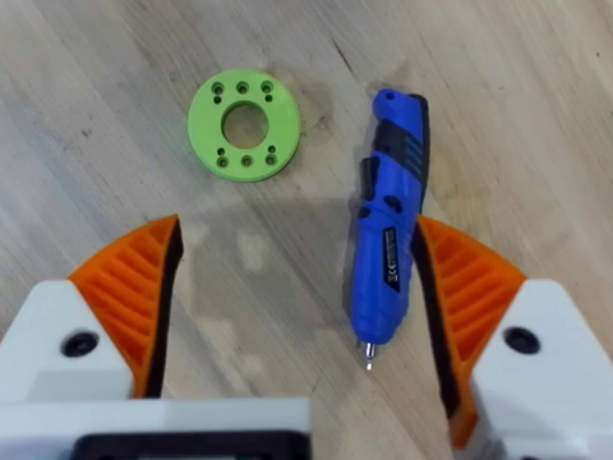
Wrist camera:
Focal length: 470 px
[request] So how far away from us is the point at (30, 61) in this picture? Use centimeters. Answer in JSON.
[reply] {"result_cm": 34.4}
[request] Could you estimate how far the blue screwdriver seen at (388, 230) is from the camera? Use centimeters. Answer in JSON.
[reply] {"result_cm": 33.9}
